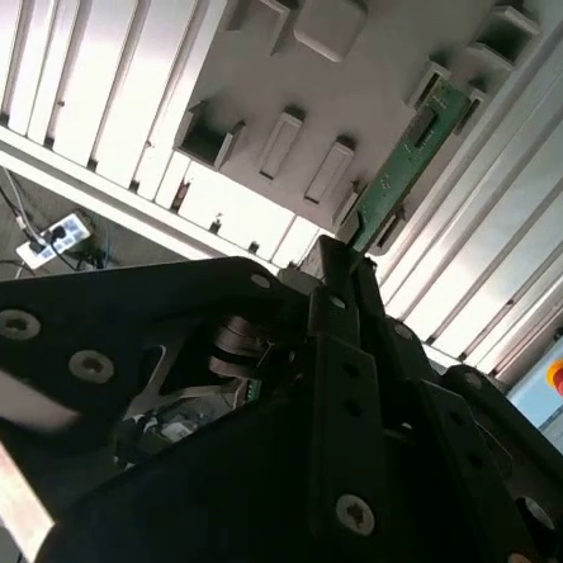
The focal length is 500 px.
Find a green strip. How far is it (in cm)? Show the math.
Location: (445, 104)
Opposite edges: (352, 245), (456, 89)
Apparent size = sqrt((456 - 352)^2 + (245 - 89)^2) = 187 px
True size: about 5.7 cm
Depth = focal length * true size / apparent size = 500 * 5.7 / 187 = 15.2 cm
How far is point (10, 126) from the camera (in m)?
0.43
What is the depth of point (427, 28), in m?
0.36
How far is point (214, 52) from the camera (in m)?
0.38
